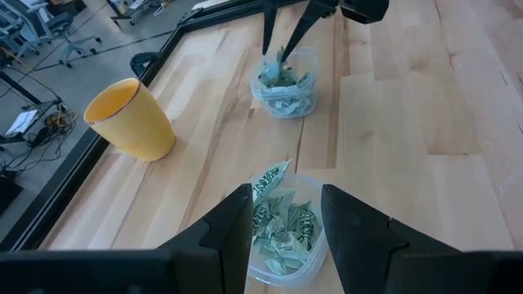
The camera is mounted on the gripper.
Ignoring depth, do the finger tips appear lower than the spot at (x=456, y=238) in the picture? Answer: No.
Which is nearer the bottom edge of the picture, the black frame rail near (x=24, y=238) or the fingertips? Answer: The black frame rail near (x=24, y=238) is closer to the bottom edge than the fingertips.
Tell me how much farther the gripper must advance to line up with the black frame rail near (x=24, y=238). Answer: 20.4 cm from the fingertips.
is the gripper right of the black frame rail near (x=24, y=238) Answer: Yes
